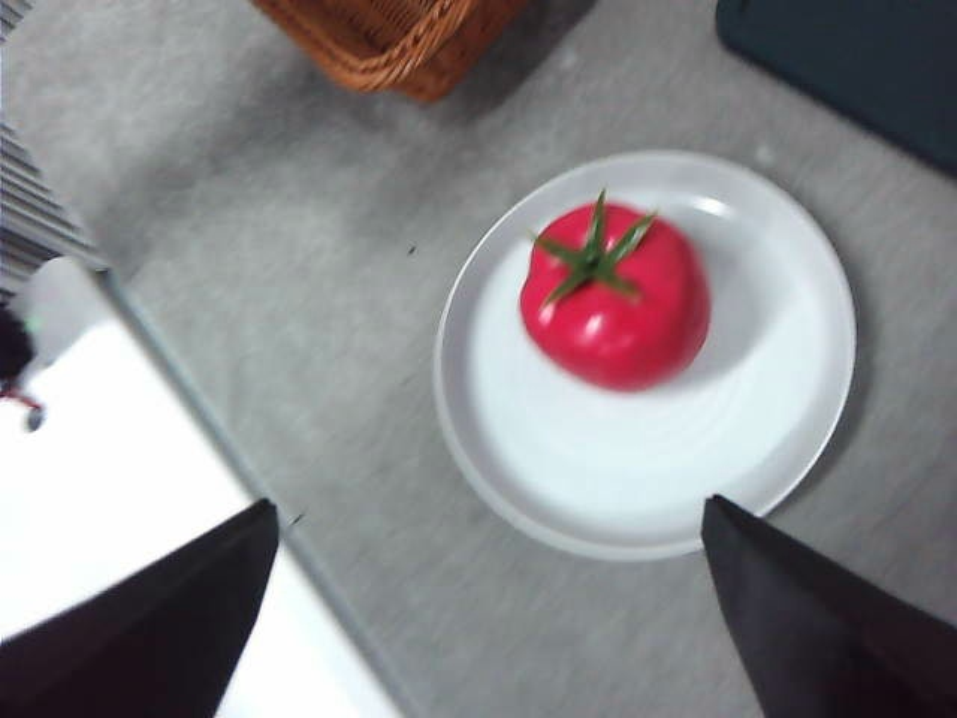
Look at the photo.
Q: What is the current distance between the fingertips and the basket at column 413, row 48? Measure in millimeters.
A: 286 millimeters
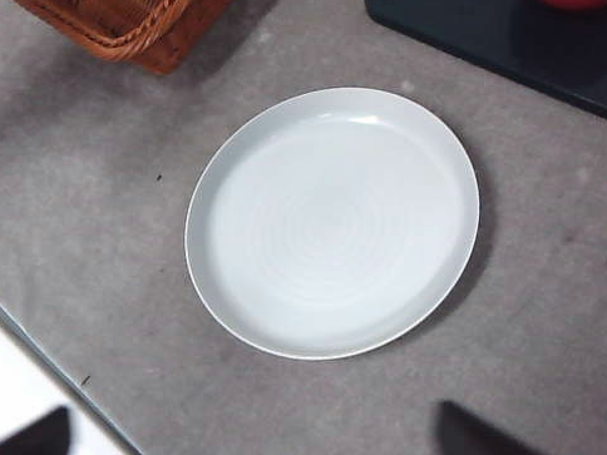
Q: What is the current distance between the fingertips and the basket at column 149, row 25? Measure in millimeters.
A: 347 millimeters
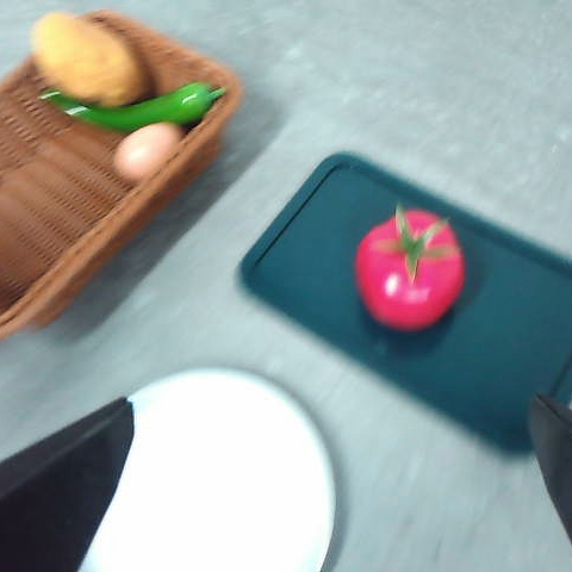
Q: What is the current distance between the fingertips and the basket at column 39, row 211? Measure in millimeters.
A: 446 millimeters
